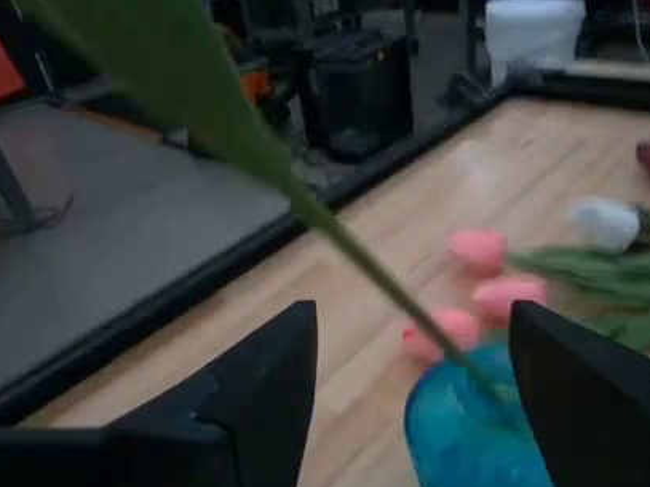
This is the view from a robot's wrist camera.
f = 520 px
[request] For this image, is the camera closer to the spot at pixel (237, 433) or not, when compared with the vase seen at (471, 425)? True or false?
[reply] true
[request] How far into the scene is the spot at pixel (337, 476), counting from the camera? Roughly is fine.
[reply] roughly 26 cm
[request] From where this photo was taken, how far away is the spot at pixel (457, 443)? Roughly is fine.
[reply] roughly 17 cm
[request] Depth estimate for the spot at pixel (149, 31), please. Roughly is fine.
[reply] roughly 7 cm
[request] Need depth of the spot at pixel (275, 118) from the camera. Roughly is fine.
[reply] roughly 285 cm
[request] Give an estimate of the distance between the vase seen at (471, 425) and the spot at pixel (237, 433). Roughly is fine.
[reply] roughly 13 cm
